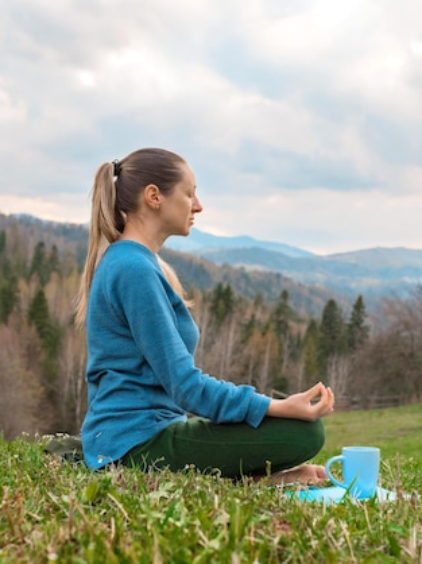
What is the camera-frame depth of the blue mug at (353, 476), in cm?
349.4
